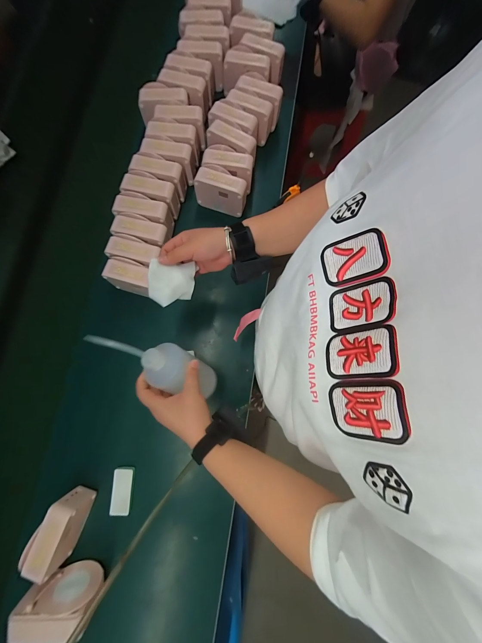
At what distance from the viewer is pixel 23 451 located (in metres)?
0.573

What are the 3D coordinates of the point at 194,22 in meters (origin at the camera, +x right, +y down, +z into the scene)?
(-0.125, -0.810, 0.689)

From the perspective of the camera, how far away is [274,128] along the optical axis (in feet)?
2.379

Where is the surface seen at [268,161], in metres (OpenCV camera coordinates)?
(0.082, -0.480, 0.764)

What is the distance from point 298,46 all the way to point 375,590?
1241mm

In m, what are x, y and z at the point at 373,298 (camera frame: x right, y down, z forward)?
(0.108, -0.019, 0.206)

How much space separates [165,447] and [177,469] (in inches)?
2.40

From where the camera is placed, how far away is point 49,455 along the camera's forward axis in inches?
22.98

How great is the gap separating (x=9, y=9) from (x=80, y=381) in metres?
1.191

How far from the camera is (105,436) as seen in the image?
0.625 m

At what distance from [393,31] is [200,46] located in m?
0.626

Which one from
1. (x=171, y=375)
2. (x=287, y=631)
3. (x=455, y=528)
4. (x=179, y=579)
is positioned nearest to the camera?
(x=455, y=528)

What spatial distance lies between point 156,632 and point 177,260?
742mm

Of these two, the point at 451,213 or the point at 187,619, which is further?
the point at 187,619

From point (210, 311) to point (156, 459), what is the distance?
40.5 cm

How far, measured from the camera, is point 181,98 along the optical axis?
2.119 ft

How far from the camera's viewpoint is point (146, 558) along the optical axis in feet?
1.763

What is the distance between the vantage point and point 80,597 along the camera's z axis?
1.517ft

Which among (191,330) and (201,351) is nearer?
(201,351)

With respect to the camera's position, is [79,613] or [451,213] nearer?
[451,213]

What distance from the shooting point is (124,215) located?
0.585 meters

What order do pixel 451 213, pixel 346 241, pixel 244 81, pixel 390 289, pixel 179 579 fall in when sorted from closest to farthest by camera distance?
pixel 451 213 → pixel 390 289 → pixel 346 241 → pixel 179 579 → pixel 244 81

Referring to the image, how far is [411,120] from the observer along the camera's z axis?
0.245m
